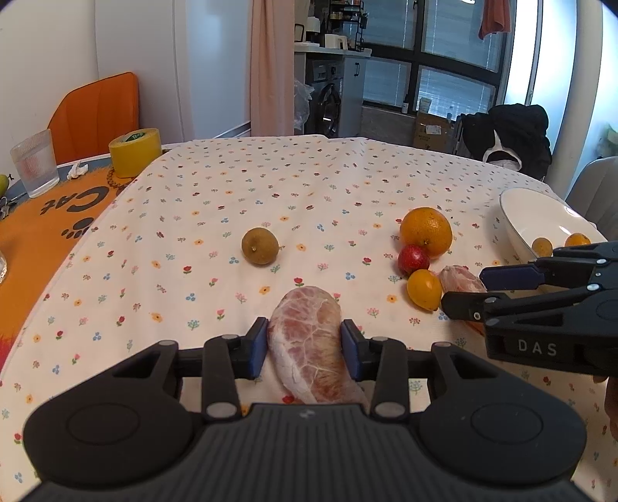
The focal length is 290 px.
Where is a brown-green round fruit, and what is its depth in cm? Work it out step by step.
Pixel: (260, 246)
Opposite edges: (260, 227), (260, 265)
Size in pixels = 265 − 227 = 38 px
Physical size ≈ 2.7 cm
Depth = focal length × physical size ÷ size in pixels = 290 × 2.7 ÷ 38 = 20.6 cm
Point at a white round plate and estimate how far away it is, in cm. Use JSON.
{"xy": [533, 215], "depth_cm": 26.6}
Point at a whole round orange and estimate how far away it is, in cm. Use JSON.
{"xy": [423, 227], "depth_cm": 20.4}
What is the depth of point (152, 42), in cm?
61.5
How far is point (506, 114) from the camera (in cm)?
87.7
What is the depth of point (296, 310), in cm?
15.3
